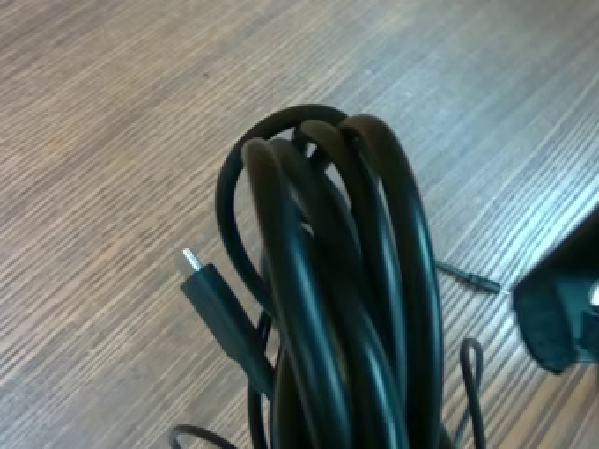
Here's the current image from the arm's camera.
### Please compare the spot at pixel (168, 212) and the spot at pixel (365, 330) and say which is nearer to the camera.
The spot at pixel (365, 330)

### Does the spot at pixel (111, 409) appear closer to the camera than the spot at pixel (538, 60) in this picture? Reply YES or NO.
YES

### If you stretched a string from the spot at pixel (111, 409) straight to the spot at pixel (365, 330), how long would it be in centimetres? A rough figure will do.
24 cm

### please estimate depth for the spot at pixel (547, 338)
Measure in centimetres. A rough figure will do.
10 cm

